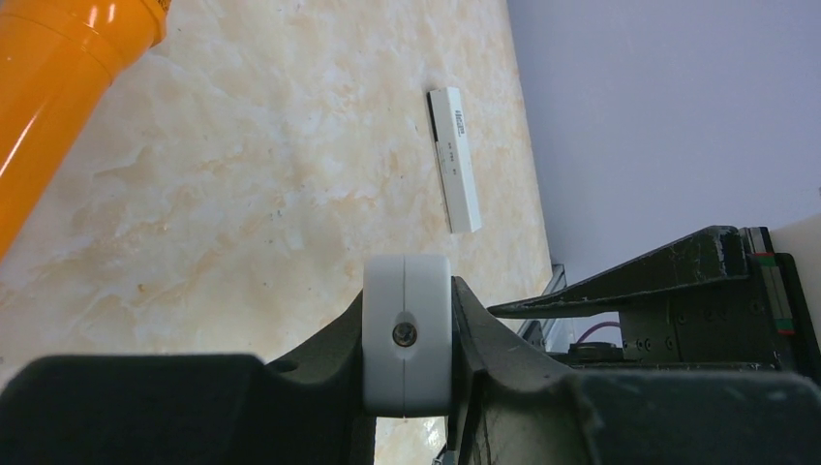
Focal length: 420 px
What size is the white strip at x=455, y=160 along its longest edge?
1: 272 millimetres
2: 151 millimetres
2
In this image, is the white strip at x=455, y=160 narrower than 50 millimetres?
1: Yes
2: No
1
Depth of the orange tube at x=58, y=87 from the viewer?
1: 262 millimetres
2: 78 millimetres
3: 143 millimetres
4: 480 millimetres
3
